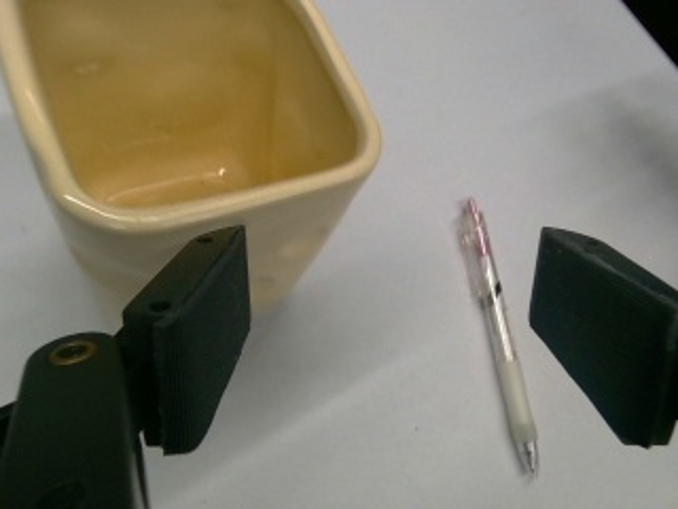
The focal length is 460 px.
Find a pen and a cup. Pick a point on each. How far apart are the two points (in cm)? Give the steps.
Pen: pixel (498, 336), depth ≈ 24.9 cm
Cup: pixel (176, 136), depth ≈ 19.7 cm
Offset across the image ≈ 18.0 cm
Depth offset = 24.9 − 19.7 = 5.2 cm
Straight-line distance = √(offset across the image² + depth offset²) = √(18.0² + 5.2²) = 18.7 cm
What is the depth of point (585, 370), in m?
0.09
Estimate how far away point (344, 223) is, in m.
0.24
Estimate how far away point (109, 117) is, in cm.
17.5
